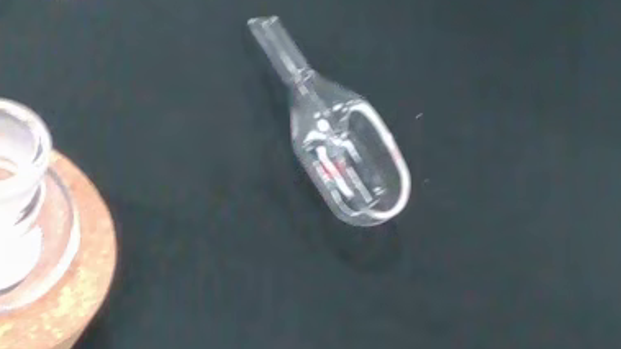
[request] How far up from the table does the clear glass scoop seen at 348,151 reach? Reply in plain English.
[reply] I'd say 1.0 inches.
